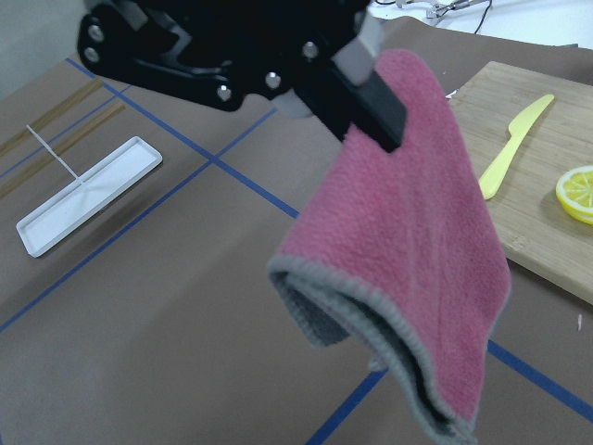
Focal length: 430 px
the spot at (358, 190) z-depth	15 cm
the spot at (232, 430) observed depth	38 cm
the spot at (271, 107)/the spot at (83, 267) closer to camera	the spot at (83, 267)
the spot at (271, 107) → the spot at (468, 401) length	58 cm
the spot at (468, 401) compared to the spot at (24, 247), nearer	the spot at (468, 401)
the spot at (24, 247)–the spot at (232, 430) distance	48 cm
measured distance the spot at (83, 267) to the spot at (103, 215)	10 cm
